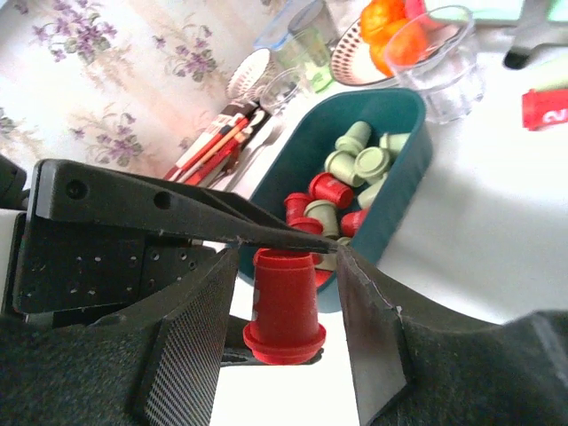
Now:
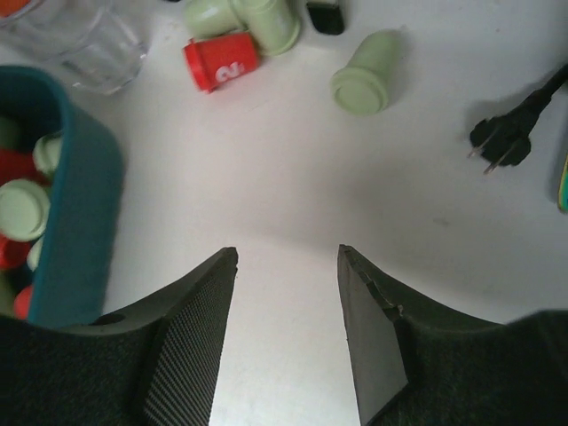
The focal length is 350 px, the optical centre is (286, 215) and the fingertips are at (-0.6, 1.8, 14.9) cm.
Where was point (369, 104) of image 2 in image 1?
out of view
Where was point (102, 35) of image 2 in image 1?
[457, 84]
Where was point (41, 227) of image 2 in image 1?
[377, 171]
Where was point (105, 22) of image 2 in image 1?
[464, 76]
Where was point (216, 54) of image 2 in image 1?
[550, 101]
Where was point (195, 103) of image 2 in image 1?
[511, 138]
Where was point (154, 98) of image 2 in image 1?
[475, 132]
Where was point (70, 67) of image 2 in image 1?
[429, 100]
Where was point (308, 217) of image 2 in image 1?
out of view
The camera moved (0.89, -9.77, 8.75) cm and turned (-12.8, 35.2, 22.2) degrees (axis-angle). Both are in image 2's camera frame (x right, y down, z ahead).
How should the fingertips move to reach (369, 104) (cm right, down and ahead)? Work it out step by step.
In image 1: out of view, so can't triangulate
Depth ≈ 21.2 cm
Right of the camera = (x - centre x) · depth / focal length = (369 - 286) · 21.2 / 350 = 5.0 cm
Down from the camera = (y - centre y) · depth / focal length = (104 - 215) · 21.2 / 350 = -6.7 cm
From the fingertips = (right, down, depth) - fingertips = (5.0, -6.7, 21.2) - (-0.6, 1.8, 14.9) = (5.6, -8.5, 6.3) cm
Between the fingers? no
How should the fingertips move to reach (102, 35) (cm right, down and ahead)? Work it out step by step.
In image 1: (457, 84)
Lens distortion: small
Corrected for the turn = (457, 84) rotated by (12.8, -35.2, -22.2) degrees = (158, -23)
Shift in y = -23 - 35 = -58 px
Pixels from centre = -23 - 215 = -238 px
Depth = (focal length · move down - pixels from centre · move ahead) / shift = (350 · (-9.77) - (-238) · 8.75) / (-58) = (-3419.5 - (-2082.5)) / (-58) = -1337 / (-58) = 23.1 cm
Right of the camera ≈ -12.3 cm
Down from the camera ≈ -12.1 cm
From the fingertips = (right, down, depth) - fingertips = (-12.3, -12.1, 23.1) - (-0.6, 1.8, 14.9) = (-11.7, -13.9, 8.2) cm
Between the fingers? no
